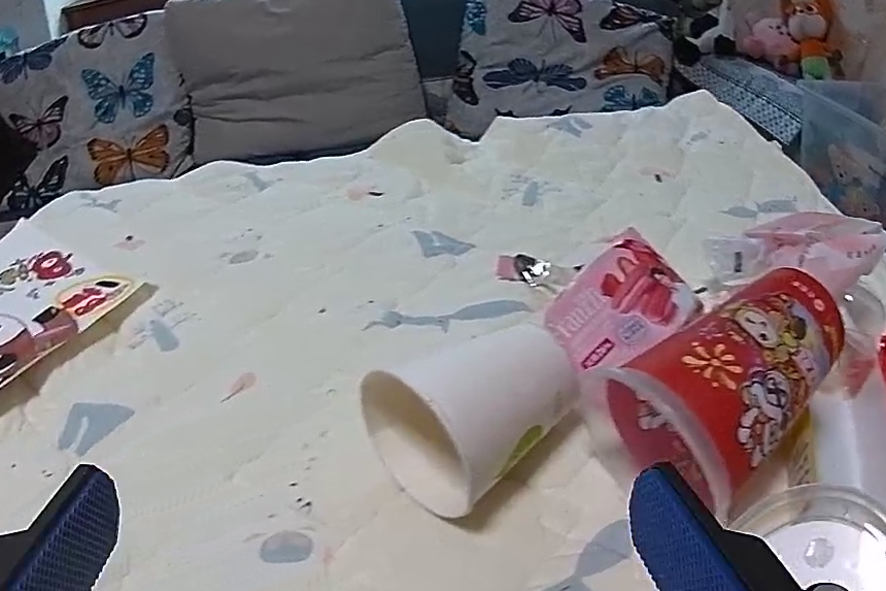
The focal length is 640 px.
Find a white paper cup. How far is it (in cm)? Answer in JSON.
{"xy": [458, 416], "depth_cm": 24.8}
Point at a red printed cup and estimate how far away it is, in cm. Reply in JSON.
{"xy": [716, 397], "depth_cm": 20.8}
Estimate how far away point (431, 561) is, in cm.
25.5
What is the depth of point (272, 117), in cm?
152.3
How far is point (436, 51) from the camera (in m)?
1.605
